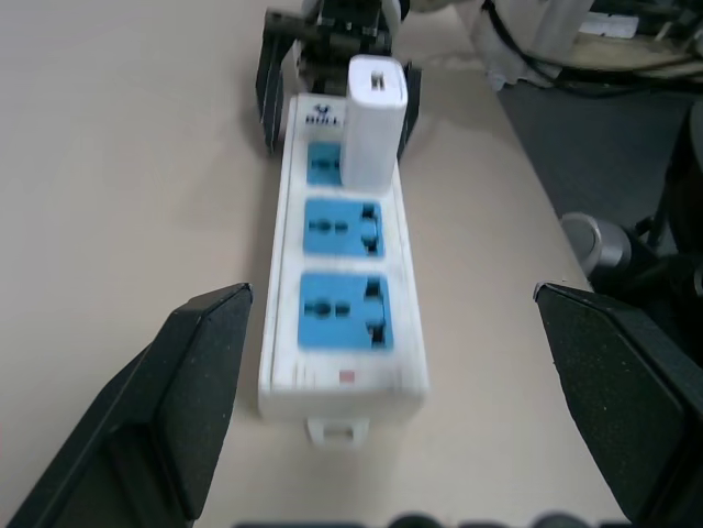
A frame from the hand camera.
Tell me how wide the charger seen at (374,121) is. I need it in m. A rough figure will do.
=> 0.02 meters
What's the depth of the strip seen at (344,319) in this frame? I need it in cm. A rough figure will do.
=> 15 centimeters
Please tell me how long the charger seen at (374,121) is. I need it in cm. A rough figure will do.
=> 6 centimeters
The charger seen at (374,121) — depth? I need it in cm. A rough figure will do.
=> 17 centimeters
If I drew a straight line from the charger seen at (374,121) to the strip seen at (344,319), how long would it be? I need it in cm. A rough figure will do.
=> 8 centimeters
